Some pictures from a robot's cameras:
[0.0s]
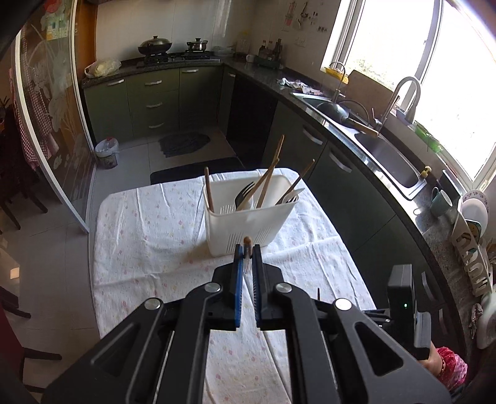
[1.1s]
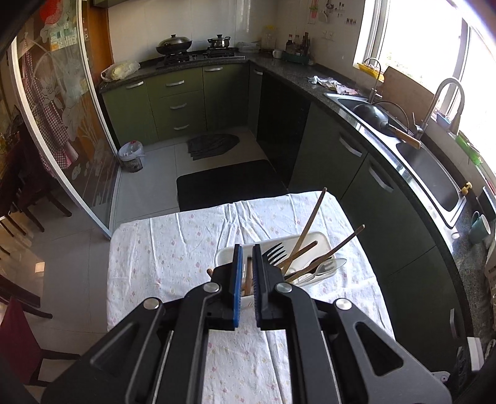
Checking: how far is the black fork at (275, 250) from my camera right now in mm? 238 mm
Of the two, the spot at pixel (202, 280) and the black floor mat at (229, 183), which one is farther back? The black floor mat at (229, 183)
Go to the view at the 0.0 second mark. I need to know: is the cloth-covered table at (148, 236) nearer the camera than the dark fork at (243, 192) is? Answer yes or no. No
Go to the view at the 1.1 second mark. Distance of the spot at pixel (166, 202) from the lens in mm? 1340 mm
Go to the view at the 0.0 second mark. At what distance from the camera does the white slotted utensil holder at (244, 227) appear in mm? 304 mm
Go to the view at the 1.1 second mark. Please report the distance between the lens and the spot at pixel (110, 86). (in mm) 1017 mm
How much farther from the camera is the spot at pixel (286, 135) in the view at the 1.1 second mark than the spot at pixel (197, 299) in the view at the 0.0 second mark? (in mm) 1074 mm
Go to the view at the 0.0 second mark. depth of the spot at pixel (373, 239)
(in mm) 615 mm
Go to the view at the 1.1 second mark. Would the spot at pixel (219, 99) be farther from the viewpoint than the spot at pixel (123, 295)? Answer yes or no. Yes
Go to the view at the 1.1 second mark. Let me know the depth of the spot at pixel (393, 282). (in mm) 527 mm
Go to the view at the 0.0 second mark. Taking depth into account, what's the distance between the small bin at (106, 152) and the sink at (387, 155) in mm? 2061 mm
